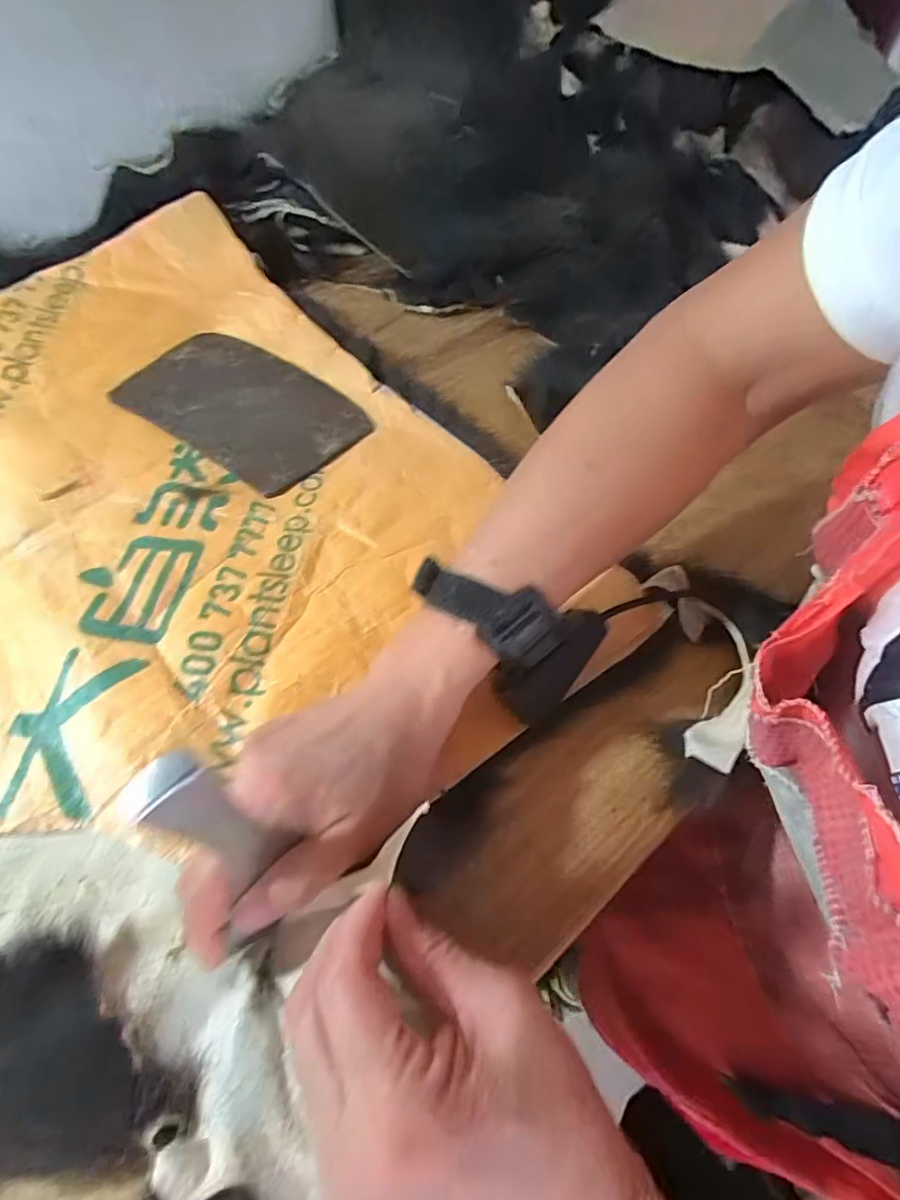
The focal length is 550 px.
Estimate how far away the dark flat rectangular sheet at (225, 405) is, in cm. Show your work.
Opposite edges: (110, 395), (373, 430)
Actual size ≈ 22.4 cm
Apparent size = √((373 - 110)² + (430 - 395)²) = 265 px
Distance = focal length × actual size / apparent size = 550 × 22.4 / 265 = 46.5 cm
